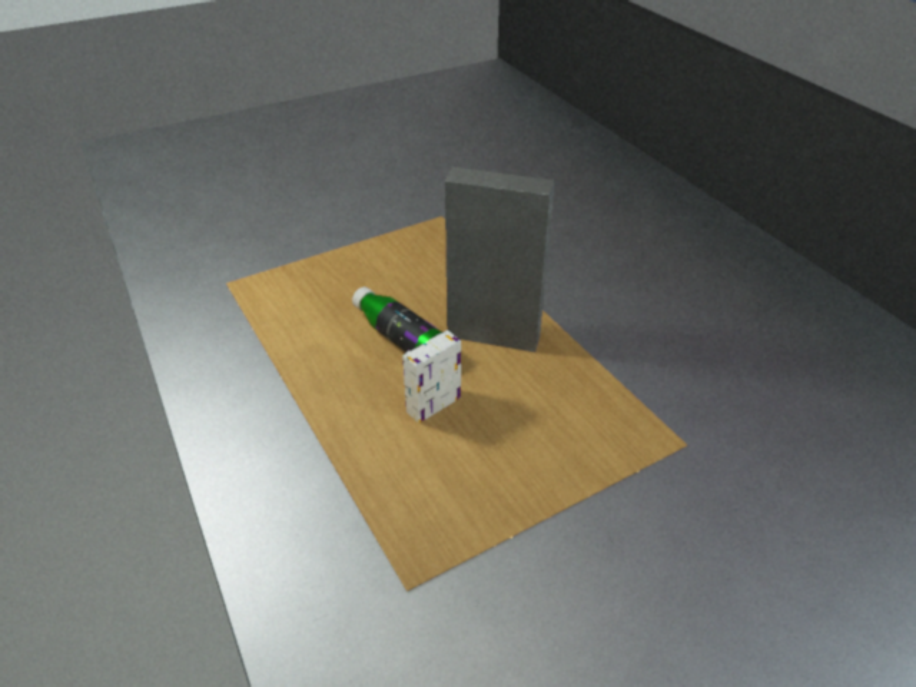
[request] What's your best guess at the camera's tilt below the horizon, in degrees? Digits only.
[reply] 41
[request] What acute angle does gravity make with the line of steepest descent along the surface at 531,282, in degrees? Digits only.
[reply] 0
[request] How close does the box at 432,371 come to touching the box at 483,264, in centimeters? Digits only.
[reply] 8.8
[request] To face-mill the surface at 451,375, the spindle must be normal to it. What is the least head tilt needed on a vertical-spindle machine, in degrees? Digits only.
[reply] 90
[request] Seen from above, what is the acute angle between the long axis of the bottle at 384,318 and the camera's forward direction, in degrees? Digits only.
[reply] 43
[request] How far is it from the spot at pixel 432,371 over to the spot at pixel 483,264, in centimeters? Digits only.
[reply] 14.8
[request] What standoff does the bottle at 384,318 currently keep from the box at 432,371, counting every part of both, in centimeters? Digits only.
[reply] 3.8
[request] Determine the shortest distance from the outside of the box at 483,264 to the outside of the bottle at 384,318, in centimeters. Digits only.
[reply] 2.1
